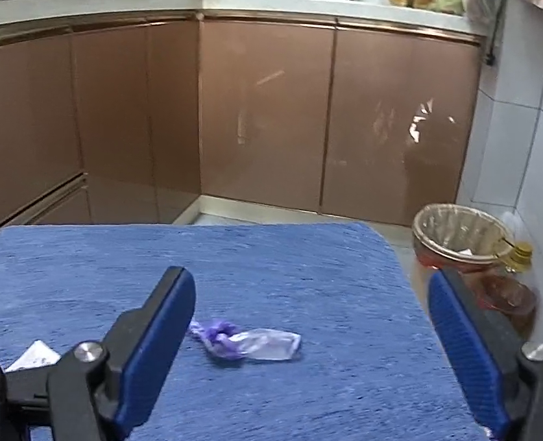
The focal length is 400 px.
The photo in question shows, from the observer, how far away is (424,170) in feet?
3.946

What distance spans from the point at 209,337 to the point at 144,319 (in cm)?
27.2

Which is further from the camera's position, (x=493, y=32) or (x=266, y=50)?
(x=266, y=50)

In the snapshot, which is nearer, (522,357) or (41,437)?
(522,357)

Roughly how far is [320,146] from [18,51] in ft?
3.080

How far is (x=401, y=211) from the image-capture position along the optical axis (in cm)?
129.6

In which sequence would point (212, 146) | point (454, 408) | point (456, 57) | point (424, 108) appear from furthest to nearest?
point (212, 146)
point (424, 108)
point (456, 57)
point (454, 408)

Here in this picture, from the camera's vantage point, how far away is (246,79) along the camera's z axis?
1215 mm

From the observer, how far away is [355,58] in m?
1.091

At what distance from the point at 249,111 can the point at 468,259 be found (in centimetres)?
81.7

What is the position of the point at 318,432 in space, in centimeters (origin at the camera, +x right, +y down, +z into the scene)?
(3.4, 17.7, 29.5)

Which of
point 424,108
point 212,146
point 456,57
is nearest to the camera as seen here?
point 456,57

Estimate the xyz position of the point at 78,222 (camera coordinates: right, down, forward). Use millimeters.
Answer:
(-439, 17, 829)

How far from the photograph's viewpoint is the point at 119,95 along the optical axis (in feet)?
2.872

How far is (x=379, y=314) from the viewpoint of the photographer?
1.372ft

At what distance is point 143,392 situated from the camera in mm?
81

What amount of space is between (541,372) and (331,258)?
0.443 meters

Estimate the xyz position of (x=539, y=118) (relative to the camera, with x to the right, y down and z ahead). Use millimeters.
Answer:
(700, -249, 845)

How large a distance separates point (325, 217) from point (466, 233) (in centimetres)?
50.4

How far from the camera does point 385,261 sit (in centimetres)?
50.2

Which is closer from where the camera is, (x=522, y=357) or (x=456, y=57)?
(x=522, y=357)

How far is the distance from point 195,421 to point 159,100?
94.2 cm

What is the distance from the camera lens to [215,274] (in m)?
0.478
